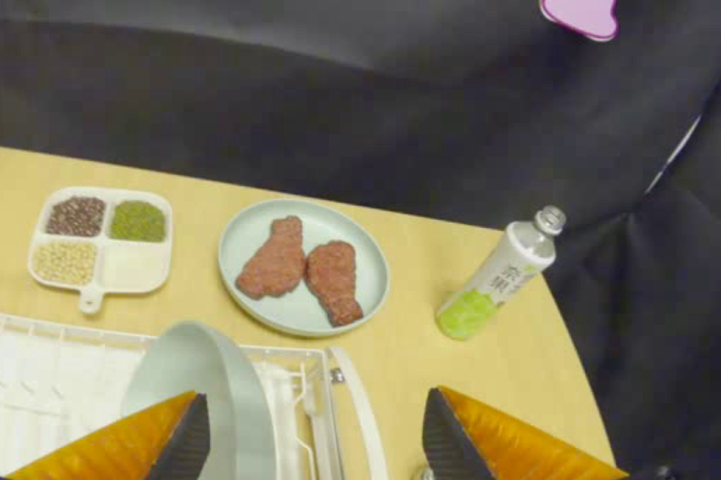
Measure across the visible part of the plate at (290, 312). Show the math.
Real span ≈ 20.4 cm
Edge pixels: (220, 267), (387, 267)
Apparent span = 387 - 220 = 167 px
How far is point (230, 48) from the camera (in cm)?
55.7
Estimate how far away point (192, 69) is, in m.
0.573
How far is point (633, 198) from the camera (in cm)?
80.1
